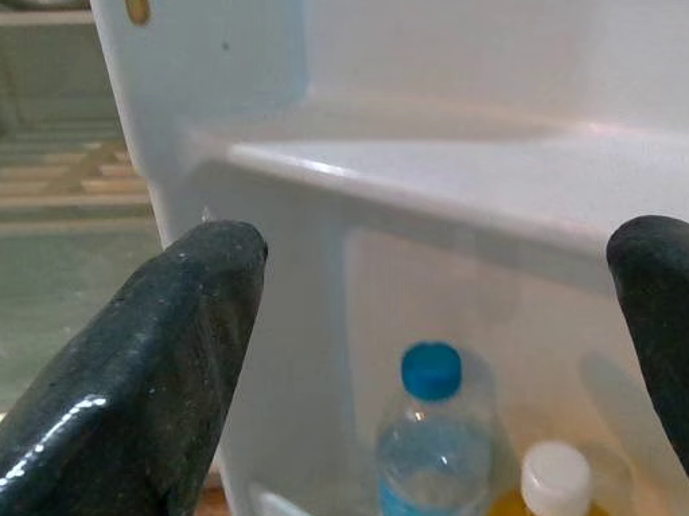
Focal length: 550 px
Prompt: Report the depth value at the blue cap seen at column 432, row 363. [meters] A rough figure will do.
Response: That's 0.26 meters.

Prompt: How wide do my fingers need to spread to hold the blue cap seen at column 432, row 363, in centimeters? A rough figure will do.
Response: 3 centimeters

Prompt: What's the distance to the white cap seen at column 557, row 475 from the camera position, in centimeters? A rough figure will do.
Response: About 22 centimeters from the camera.

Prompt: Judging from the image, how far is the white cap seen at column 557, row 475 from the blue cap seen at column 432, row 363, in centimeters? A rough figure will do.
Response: approx 7 centimeters

